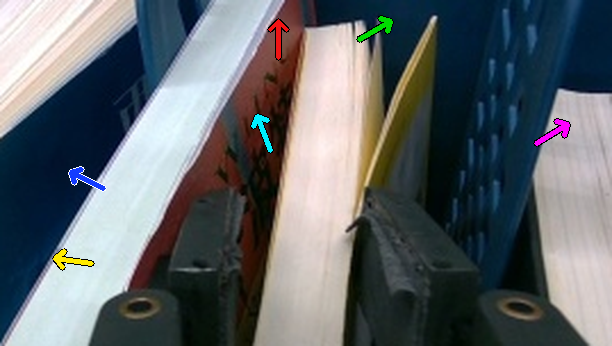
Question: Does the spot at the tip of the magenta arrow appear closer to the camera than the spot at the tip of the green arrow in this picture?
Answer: yes

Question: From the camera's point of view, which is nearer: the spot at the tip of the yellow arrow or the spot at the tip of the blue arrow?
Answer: spot at the tip of the yellow arrow

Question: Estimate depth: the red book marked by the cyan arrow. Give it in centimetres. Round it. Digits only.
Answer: 13

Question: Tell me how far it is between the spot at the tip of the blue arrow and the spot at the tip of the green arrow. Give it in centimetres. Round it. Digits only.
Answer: 13

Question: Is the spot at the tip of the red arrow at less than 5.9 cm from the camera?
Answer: no

